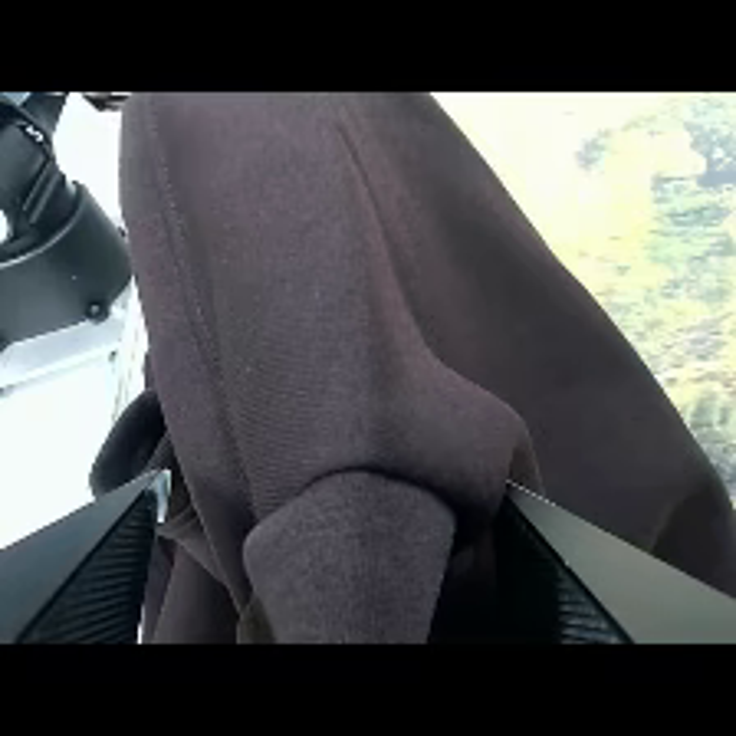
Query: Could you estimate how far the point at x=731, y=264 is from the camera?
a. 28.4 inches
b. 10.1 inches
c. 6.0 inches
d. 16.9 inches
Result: d.
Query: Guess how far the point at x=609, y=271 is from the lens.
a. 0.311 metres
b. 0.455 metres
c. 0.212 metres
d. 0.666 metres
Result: b.
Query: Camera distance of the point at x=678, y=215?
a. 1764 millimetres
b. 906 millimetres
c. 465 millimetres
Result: c.
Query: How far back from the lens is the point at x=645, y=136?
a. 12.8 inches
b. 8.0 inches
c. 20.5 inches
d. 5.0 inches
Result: c.
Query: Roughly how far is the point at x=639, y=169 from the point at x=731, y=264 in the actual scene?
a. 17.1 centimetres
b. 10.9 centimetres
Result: b.
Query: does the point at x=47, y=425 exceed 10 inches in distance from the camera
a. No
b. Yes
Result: b.
